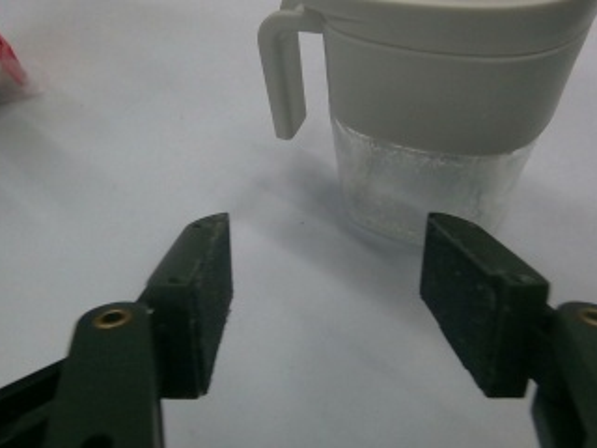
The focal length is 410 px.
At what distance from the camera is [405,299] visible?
0.570 feet

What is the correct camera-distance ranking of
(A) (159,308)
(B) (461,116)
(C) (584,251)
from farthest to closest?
(C) (584,251) → (B) (461,116) → (A) (159,308)

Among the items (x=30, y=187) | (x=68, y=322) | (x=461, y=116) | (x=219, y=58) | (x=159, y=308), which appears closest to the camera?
(x=159, y=308)

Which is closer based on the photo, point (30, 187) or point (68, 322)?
point (68, 322)

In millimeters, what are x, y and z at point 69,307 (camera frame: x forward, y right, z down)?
(202, -115, 42)

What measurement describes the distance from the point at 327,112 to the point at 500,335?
19.4 cm

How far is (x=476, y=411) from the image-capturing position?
0.146m

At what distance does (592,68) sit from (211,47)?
24.8 cm

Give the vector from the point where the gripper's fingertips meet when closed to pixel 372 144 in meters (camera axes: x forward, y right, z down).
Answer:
(0.033, 0.018, -0.035)

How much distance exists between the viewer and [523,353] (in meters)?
0.073

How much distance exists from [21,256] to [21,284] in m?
0.019

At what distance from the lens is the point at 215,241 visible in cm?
8.8

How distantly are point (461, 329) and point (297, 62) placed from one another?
13.3 cm

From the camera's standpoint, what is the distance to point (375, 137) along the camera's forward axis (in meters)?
0.141

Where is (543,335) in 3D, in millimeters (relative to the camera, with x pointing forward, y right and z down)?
(69, 42, 19)

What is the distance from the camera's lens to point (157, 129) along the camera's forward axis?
0.265m

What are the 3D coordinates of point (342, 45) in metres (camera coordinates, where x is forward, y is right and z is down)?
(0.121, 0.013, -0.053)

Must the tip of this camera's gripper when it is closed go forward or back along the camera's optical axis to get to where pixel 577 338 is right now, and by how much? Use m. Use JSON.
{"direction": "back", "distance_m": 0.050}

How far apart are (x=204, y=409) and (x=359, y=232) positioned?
0.338 ft

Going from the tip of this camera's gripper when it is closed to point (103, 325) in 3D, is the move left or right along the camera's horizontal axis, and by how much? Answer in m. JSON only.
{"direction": "left", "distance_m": 0.040}

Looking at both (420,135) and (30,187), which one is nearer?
(420,135)

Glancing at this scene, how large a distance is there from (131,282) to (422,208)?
5.68 inches

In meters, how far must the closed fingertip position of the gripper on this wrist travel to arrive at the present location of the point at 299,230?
0.090

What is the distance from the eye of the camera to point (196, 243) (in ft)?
0.281

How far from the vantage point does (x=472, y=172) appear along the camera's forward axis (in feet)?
0.469

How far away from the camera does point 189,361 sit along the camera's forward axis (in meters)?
0.073

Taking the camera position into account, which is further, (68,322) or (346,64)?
(68,322)
